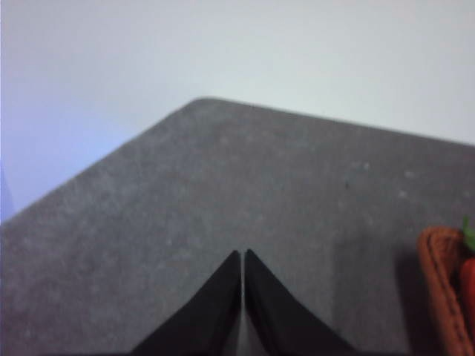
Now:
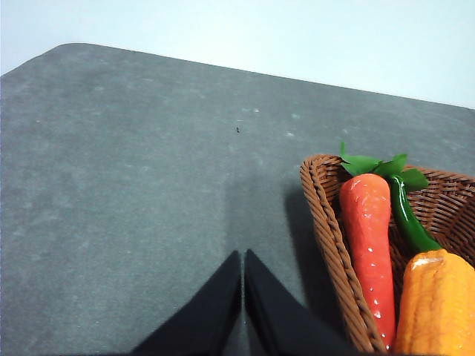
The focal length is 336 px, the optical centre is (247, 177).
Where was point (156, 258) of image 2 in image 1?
hidden
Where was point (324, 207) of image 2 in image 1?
[444, 286]
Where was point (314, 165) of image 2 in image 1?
[433, 238]
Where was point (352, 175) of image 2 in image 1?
[474, 252]
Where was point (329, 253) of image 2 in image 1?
[448, 337]
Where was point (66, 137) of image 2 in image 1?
[198, 184]
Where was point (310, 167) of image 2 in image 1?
[429, 240]
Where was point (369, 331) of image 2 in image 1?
out of view
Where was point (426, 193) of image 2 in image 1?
out of view
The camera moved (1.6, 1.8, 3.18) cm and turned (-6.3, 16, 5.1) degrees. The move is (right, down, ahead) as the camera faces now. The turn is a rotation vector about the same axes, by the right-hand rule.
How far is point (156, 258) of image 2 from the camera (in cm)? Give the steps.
In image 1: hidden, so can't triangulate
Estimated depth ~ 26.9 cm
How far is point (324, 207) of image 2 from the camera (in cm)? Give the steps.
In image 1: (444, 286)
Lens distortion: small
Corrected for the turn = (444, 286) rotated by (6.3, -16, -5.1) degrees = (336, 225)
Shift in y = 225 - 207 = 18 px
Pixels from centre = 225 - 177 = 48 px
Depth = (focal length * move down - pixels from centre * move ahead) / shift = (336 * 1.8 - 48 * 3.18) / 18 = (604.8 - 152.64) / 18 = 452.16 / 18 = 25.1 cm
